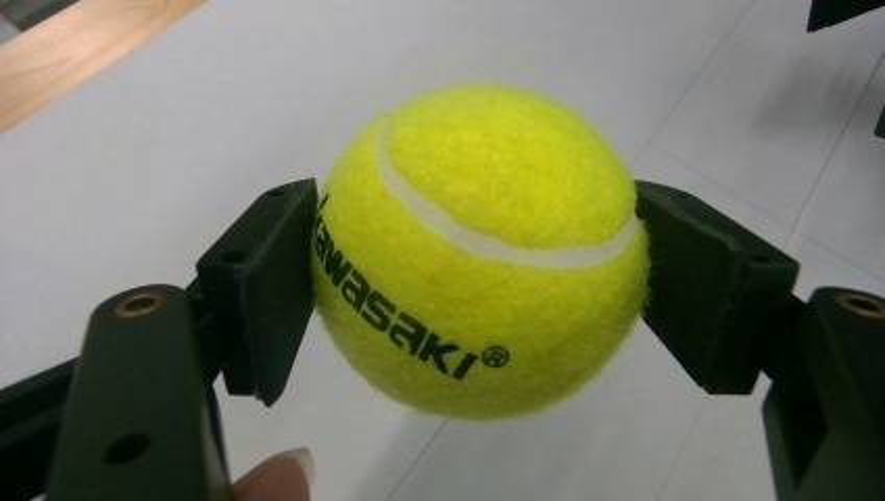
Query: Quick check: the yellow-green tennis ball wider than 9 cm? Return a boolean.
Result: False
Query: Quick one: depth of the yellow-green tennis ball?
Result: Approximately 7.9 cm.
